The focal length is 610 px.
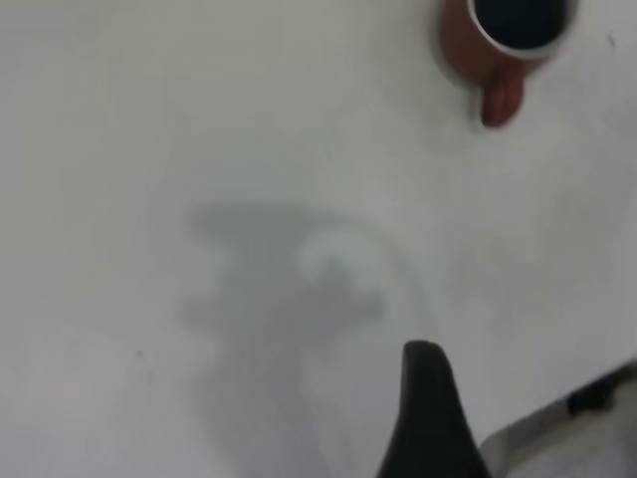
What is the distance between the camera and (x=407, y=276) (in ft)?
1.759

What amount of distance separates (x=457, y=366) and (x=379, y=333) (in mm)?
75

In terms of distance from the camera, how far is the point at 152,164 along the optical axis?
1.739ft

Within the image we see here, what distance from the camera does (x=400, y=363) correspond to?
0.375ft

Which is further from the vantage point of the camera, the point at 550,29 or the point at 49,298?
the point at 49,298

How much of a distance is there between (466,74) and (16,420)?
1.609ft

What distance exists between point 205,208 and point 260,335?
12.1 centimetres

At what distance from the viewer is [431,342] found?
0.539 metres

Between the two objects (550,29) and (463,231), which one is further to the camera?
(463,231)

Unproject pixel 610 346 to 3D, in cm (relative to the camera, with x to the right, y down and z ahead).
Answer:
(25.0, 8.8, 54.0)

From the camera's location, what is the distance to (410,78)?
1.730ft

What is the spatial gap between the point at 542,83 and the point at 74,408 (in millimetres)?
496

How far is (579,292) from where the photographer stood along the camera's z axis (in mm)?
538

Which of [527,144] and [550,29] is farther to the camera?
[527,144]

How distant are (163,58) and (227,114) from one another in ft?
0.234

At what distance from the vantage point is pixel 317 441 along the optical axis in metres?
0.542

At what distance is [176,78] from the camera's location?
52.6 cm

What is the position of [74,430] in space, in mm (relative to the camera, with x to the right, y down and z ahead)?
(-221, 162, 541)

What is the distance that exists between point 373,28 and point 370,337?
0.878ft

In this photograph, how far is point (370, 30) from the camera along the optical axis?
525 millimetres

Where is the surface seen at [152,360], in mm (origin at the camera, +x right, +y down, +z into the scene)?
(-152, 101, 539)
